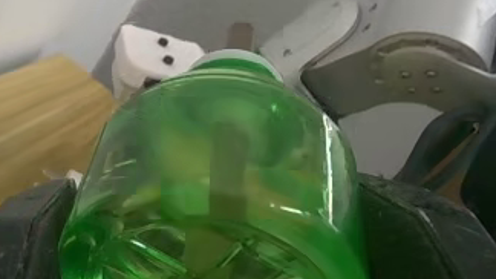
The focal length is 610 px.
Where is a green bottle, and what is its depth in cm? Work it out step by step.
Position in the image: (213, 253)
Edge pixels: (64, 235), (357, 201)
Span in the image = sqrt((357 - 64)**2 + (235 - 201)**2) = 295 px
Actual span ~ 4.2 cm
Distance from the camera = focal length * actual span / span in the image = 610 * 4.2 / 295 = 8.7 cm
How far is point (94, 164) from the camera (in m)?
0.09
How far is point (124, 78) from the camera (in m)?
0.31
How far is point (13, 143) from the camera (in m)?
0.43
